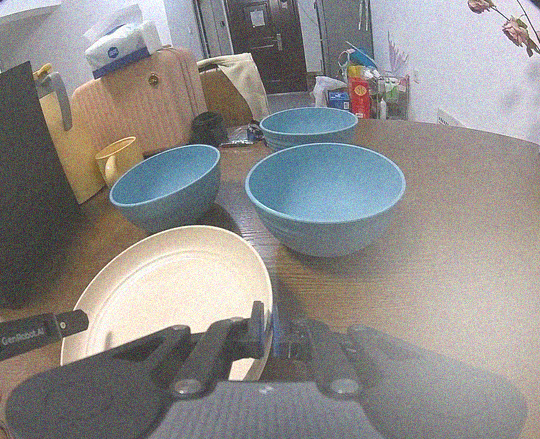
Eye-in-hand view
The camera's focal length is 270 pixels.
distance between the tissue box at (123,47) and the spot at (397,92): 72.0 in.
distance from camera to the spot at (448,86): 42.0 in.
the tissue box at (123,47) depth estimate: 15.1 in.
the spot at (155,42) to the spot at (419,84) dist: 67.7 in.
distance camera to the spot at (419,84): 57.4 in.
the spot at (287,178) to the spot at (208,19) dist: 168.4 in.
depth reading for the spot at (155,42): 16.8 in.
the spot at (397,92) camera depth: 64.1 in.
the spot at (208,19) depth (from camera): 124.0 in.
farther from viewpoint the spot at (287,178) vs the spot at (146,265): The spot at (287,178).
